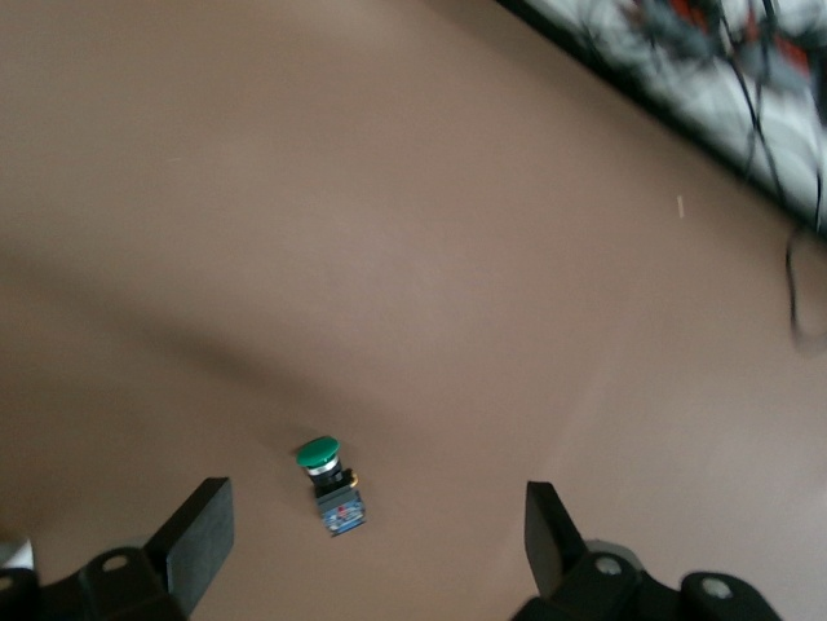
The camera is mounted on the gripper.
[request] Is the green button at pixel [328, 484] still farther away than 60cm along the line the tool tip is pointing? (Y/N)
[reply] N
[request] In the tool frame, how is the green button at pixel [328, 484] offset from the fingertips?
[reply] Shift 2.5in to the left, 4.7in down and 10.1in forward.
